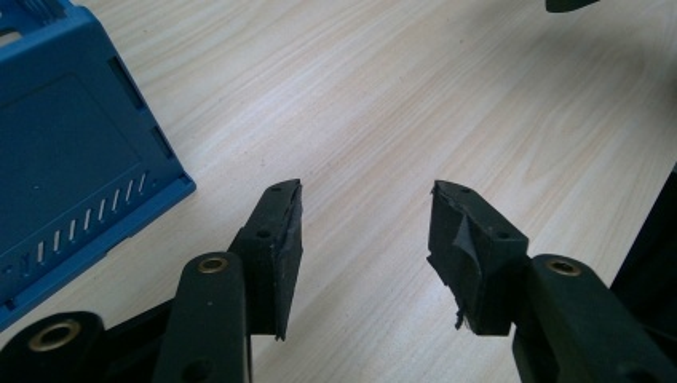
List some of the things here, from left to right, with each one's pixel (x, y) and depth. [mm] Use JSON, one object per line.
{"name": "black plastic part", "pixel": [64, 347], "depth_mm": 64}
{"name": "blue plastic crate", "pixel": [87, 165], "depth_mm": 123}
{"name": "black plastic part", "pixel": [206, 335], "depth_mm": 64}
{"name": "black plastic part", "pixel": [269, 246], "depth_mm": 89}
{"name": "black plastic part", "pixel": [476, 252], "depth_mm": 97}
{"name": "black plastic part", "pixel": [593, 335], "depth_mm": 64}

